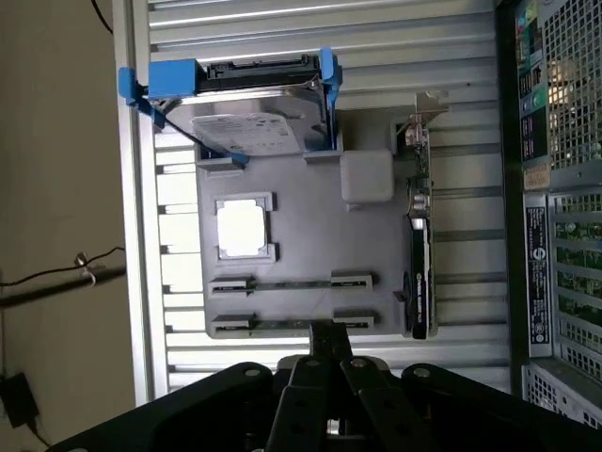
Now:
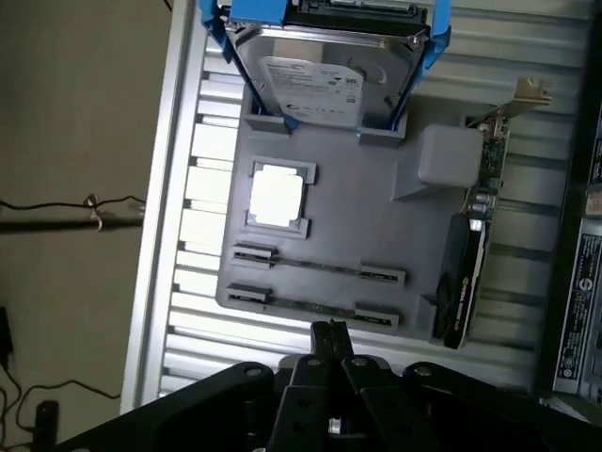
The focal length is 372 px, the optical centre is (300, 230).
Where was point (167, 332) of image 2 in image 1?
[169, 372]
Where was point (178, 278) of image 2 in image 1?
[168, 320]
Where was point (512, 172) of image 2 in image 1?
[453, 163]
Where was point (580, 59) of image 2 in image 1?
[493, 49]
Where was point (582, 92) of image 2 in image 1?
[499, 79]
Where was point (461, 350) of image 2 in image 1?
[439, 337]
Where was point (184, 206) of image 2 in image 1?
[162, 252]
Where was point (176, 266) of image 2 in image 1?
[165, 309]
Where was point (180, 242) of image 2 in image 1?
[164, 286]
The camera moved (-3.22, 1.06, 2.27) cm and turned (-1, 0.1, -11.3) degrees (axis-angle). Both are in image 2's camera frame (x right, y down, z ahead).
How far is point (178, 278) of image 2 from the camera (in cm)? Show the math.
In image 1: (168, 320)
Lens distortion: small
Corrected for the turn = (168, 320) rotated by (1, -0.1, 11.3) degrees = (153, 286)
Disparity in x = 153 - 178 = -25 px
Pixels from centre = 153 - 300 = -147 px
Depth = (focal length × move right - pixels from centre × move ahead) / disparity = (372 × (-3.22) - (-147) × 2.27) / (-25) = (-1197.84 - (-333.69)) / (-25) = -864.15 / (-25) = 34.6 cm
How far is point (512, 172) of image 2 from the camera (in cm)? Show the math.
In image 1: (453, 163)
Lens distortion: small
Corrected for the turn = (453, 163) rotated by (1, -0.1, 11.3) degrees = (463, 188)
Disparity in x = 463 - 512 = -49 px
Pixels from centre = 463 - 300 = 163 px
Depth = (focal length × move right - pixels from centre × move ahead) / disparity = (372 × (-3.22) - 163 × 2.27) / (-49) = (-1197.84 - 370.01) / (-49) = -1567.85 / (-49) = 32.0 cm
